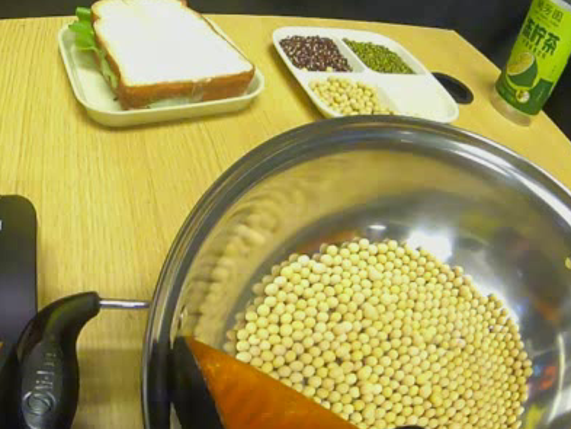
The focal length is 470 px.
Point (x=436, y=374) sits 0.220 meters from the camera.
In camera coordinates, point (x=159, y=378) has a depth of 0.125 meters.
Point (x=430, y=140) lies at roughly 0.243 meters from the camera.
The depth at point (x=423, y=336) is 0.234 meters.
Measured from the camera, point (x=250, y=227) is 0.205 meters away.
distance from point (x=25, y=394) to point (x=430, y=140) is roughly 0.225 meters
The range from the camera to point (x=301, y=223) is 0.236 meters.
